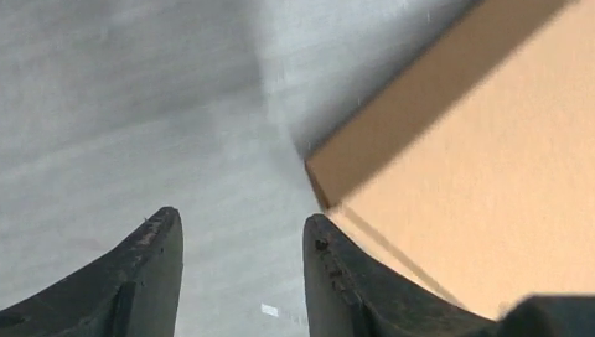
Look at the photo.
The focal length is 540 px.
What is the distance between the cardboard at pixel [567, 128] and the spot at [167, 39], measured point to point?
The Euclidean distance from the cardboard at pixel [567, 128] to the spot at [167, 39] measures 0.128 metres.

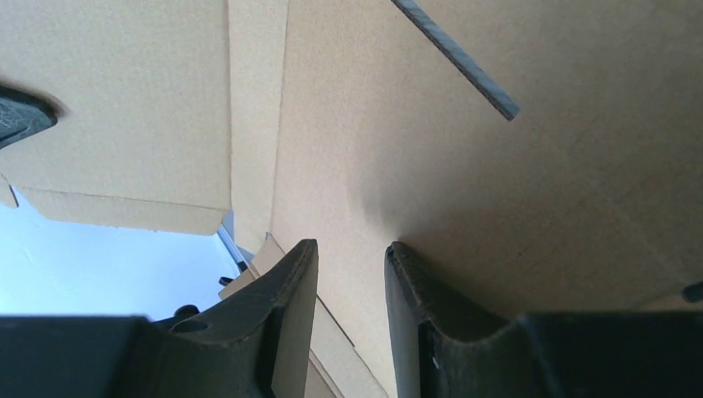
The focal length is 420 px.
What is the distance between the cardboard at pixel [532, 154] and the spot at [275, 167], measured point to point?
The Euclidean distance from the cardboard at pixel [532, 154] to the spot at [275, 167] measures 0.177 metres.

